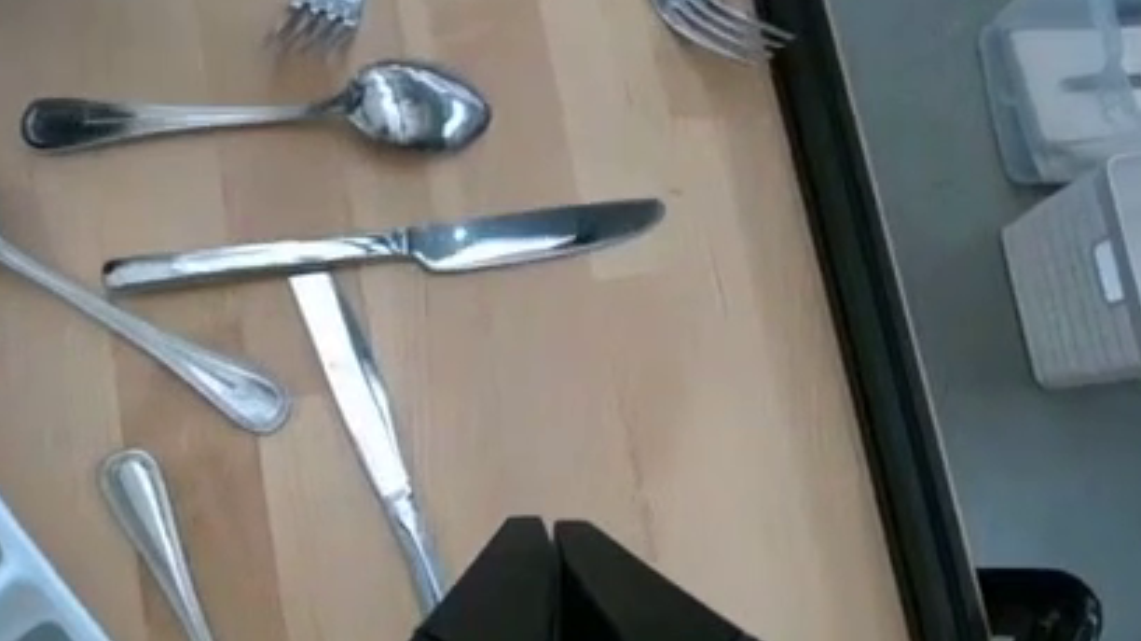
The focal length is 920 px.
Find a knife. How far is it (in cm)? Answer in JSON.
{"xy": [507, 239], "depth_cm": 36.5}
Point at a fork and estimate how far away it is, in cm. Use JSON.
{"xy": [700, 15], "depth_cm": 39.6}
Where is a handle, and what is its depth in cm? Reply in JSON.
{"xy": [135, 488], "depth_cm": 32.4}
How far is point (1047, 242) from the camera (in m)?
1.31
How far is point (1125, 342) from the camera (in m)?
1.21
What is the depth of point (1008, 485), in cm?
132.0
